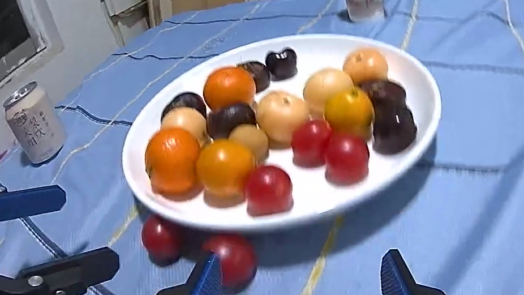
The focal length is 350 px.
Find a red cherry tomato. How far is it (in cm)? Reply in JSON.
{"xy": [267, 188], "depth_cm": 20.3}
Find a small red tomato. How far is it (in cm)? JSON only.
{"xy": [346, 152], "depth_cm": 21.7}
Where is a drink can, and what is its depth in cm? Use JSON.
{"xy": [31, 116], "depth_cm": 31.3}
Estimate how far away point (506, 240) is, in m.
0.16
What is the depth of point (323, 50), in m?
0.35
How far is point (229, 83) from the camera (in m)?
0.29
